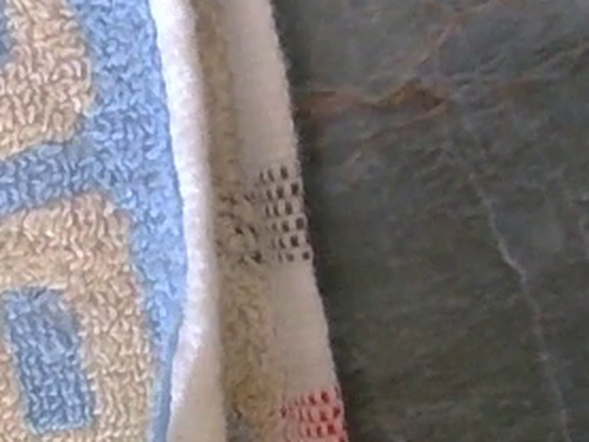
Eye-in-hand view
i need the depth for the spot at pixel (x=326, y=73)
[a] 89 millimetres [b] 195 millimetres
[a] 89 millimetres

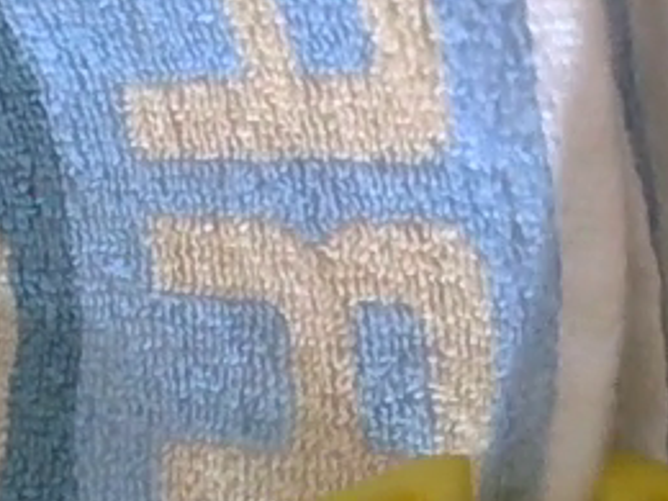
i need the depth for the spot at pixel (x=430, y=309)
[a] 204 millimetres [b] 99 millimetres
[b] 99 millimetres

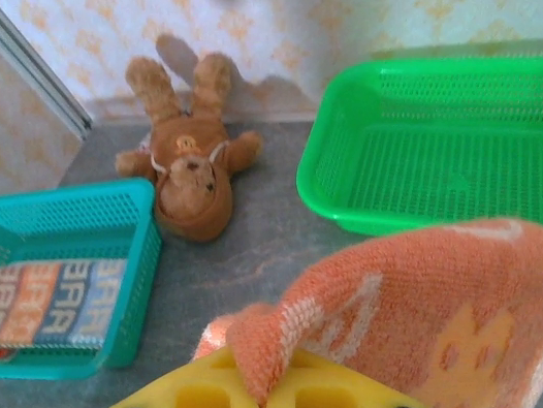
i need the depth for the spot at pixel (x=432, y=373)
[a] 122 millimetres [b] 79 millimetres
[a] 122 millimetres

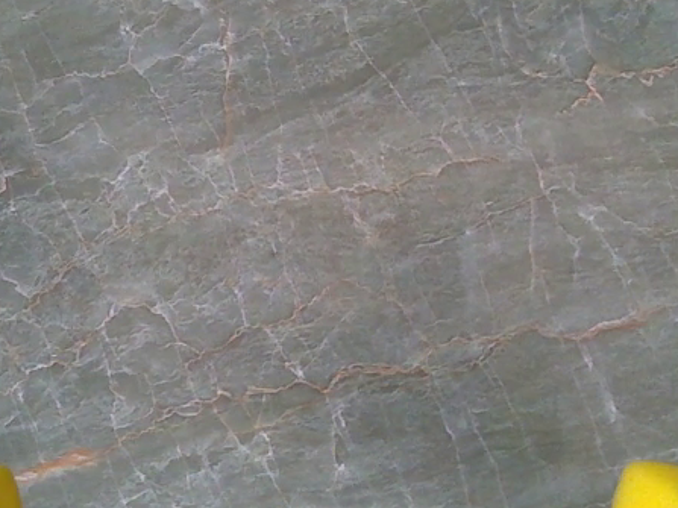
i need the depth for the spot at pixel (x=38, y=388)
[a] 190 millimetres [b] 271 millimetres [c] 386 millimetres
[a] 190 millimetres

